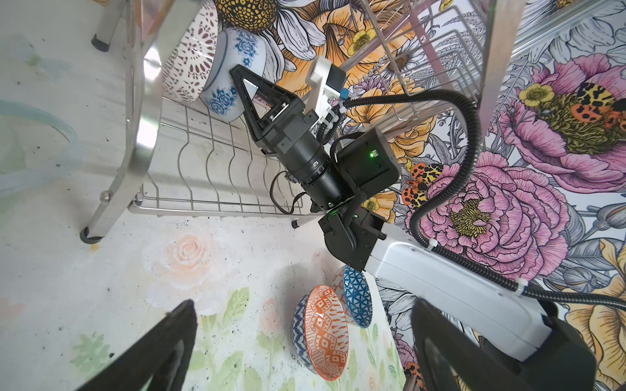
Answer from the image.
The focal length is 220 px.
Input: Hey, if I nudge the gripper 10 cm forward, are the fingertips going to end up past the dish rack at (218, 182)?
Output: No
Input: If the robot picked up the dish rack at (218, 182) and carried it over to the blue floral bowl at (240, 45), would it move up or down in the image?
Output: Up
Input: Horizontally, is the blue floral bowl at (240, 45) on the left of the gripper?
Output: Yes
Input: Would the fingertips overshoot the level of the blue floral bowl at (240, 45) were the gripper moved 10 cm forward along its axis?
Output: No
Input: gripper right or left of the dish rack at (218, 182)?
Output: Right
